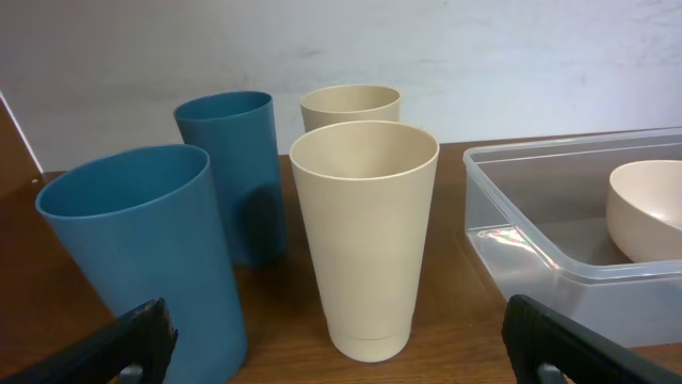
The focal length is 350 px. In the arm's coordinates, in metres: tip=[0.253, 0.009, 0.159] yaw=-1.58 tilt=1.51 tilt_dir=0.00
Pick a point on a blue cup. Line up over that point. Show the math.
Blue cup: at (226, 121)
Spot straight below the gripper: below the image
Gap right in the image ~ -0.095 m
Gap up in the image ~ 0.207 m
Image right, in the arm's axes = (cos(yaw), sin(yaw)) = (cos(-1.58), sin(-1.58)) = (-0.009, -1.000)
Image up, in the arm's axes = (-sin(yaw), cos(yaw)) = (1.000, -0.009)
Move = gap right * image right + gap up * image up = -0.095 * (-0.009, -1.000) + 0.207 * (1.000, -0.009) = (0.208, 0.093) m
Target = tip + move = (0.253, 0.009) + (0.208, 0.093) = (0.461, 0.102) m
Length of the move = sqrt(0.208**2 + 0.093**2) = 0.228 m
Lined up before moving (within 0.02 m)? 0.228 >= 0.02, so no
